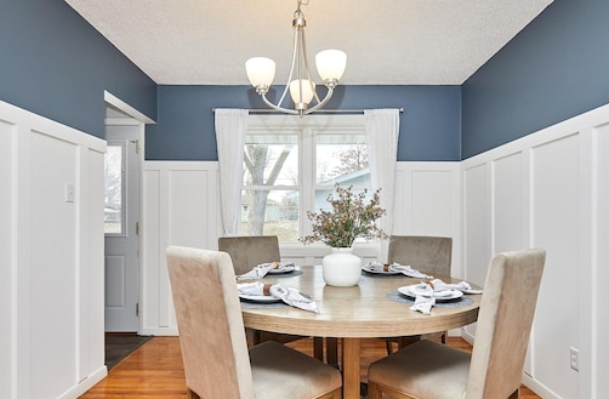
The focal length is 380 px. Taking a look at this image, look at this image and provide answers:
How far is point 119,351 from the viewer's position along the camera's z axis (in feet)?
10.2

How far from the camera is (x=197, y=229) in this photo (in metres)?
3.55

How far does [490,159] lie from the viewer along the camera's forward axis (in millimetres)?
2992

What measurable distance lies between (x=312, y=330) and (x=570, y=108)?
1.94 metres

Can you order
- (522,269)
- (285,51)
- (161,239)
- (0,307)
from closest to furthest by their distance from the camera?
1. (522,269)
2. (0,307)
3. (285,51)
4. (161,239)

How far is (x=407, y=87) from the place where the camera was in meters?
3.67

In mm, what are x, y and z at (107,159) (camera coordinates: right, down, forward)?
(-1889, -379, 3587)

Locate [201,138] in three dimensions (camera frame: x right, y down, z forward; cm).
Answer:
(-98, -58, 361)

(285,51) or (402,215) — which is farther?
(402,215)

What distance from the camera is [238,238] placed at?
8.96 feet

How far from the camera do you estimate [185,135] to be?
3.62 m

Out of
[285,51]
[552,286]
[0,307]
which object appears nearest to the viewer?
[0,307]

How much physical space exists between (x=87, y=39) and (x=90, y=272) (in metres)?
1.53

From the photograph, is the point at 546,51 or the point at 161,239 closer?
the point at 546,51

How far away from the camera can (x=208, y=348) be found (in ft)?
4.42

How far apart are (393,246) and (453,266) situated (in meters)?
1.09

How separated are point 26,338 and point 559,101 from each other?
3182mm

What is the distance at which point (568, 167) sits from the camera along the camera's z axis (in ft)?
6.96

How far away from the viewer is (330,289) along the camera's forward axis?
1847mm

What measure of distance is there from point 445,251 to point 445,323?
1.32 m

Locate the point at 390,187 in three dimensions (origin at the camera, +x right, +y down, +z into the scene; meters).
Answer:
(0.79, -0.11, 3.51)

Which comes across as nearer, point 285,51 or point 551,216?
point 551,216

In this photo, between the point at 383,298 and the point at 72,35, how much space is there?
2.38 meters
